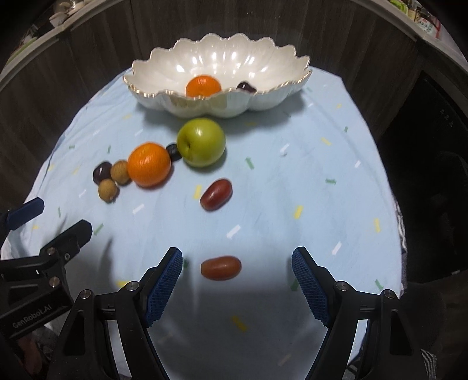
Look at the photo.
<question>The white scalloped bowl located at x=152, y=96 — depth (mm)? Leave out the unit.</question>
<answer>160</answer>
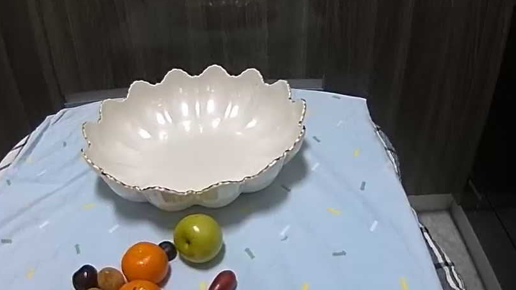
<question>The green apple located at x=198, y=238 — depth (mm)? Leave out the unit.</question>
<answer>369</answer>
